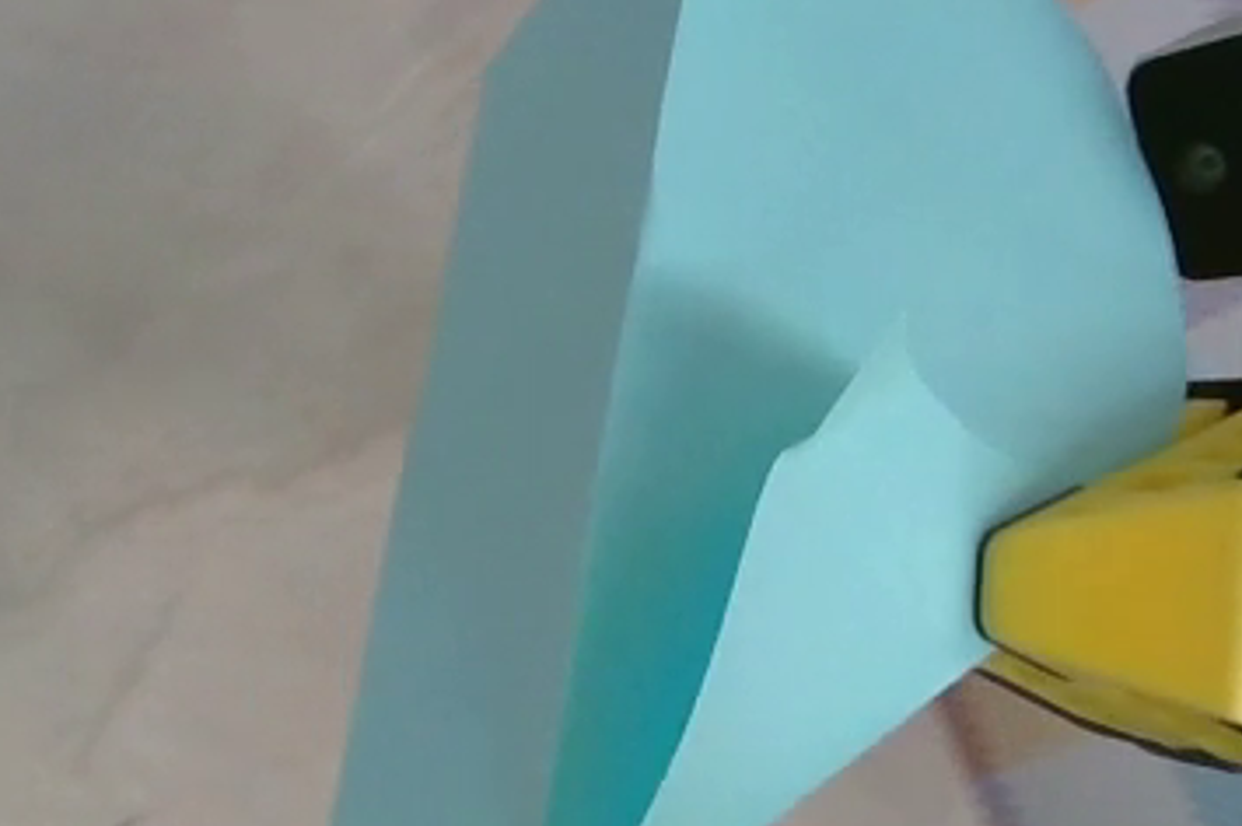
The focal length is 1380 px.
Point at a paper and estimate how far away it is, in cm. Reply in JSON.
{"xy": [816, 271], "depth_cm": 18.9}
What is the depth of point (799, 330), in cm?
18.5
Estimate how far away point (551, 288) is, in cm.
19.4
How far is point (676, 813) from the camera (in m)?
0.16
